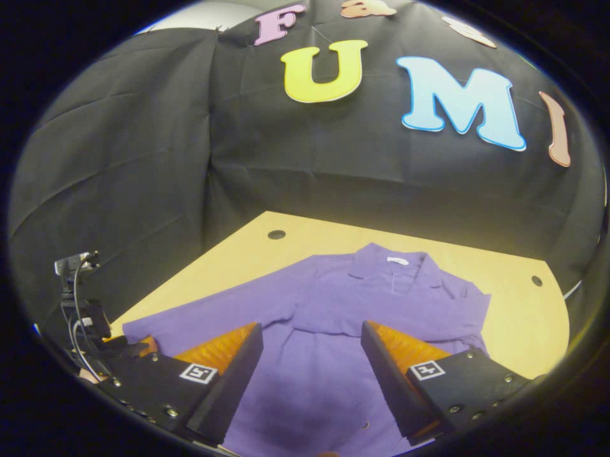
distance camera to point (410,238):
54.3 centimeters.
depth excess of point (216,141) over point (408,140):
32.7 centimeters.
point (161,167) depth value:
67.9 centimeters.
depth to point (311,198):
67.3 centimeters.
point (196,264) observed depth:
47.9 centimeters.
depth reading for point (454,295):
30.6 centimeters.
